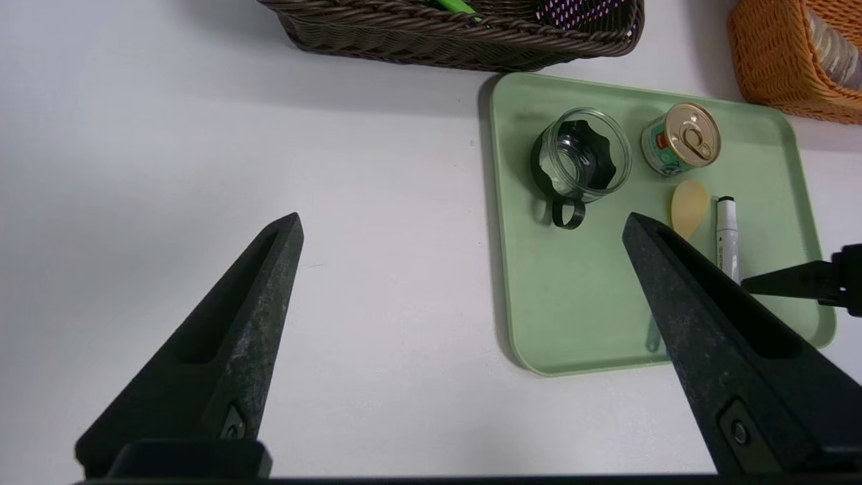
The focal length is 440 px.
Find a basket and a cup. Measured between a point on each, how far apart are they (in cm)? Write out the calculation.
Basket: at (522, 34), depth ≈ 29.5 cm
Cup: at (582, 149), depth ≈ 39.0 cm
Difference across the image ≈ 9.5 cm
Depth difference = 39.0 - 29.5 = 9.5 cm
Straight-line distance = sqrt(difference across the image^2 + depth difference^2) = sqrt(9.5^2 + 9.5^2) = 13.4 cm
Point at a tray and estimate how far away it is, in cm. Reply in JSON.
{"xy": [576, 302], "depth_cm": 37.6}
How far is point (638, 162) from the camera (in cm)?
42.5
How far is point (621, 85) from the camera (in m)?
0.424
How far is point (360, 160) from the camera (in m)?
0.348
